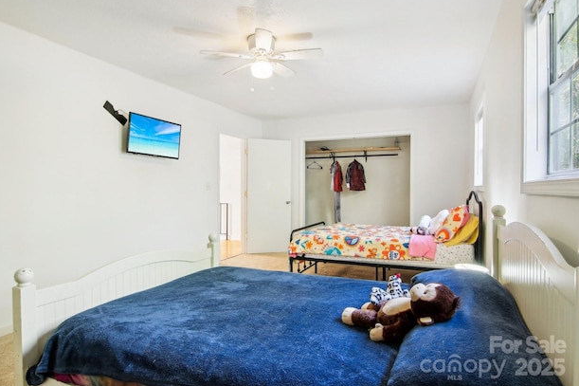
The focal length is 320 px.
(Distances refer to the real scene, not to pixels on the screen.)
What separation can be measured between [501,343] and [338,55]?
2615 mm

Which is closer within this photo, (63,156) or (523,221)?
(523,221)

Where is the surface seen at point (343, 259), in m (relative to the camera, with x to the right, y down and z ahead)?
(0.60, 0.74, 3.56)

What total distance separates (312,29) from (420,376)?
92.9 inches

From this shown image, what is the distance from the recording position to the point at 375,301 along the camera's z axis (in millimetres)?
1509

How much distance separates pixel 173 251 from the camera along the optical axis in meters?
2.18

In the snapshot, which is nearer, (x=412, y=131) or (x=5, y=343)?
(x=5, y=343)

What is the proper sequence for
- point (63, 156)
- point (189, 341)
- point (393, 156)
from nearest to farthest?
1. point (189, 341)
2. point (63, 156)
3. point (393, 156)

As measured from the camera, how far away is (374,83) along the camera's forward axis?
3728mm

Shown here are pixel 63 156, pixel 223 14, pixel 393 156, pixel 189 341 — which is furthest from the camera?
pixel 393 156

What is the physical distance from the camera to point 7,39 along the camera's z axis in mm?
2352

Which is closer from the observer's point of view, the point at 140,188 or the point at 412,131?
the point at 140,188

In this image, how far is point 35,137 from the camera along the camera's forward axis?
2.54 metres

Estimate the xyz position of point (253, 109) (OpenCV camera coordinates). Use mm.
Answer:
(-576, -1331, 5010)

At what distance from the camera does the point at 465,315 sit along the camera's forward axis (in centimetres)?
110

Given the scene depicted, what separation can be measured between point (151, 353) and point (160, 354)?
0.13ft

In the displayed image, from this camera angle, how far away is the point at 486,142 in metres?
2.73

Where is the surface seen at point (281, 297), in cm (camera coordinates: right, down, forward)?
(-4, 57, 175)

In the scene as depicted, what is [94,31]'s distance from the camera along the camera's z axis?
8.09 feet

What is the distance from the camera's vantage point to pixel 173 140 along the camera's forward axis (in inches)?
149

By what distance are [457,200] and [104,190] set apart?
181 inches

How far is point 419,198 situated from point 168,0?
13.8ft

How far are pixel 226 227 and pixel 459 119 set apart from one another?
4712 mm
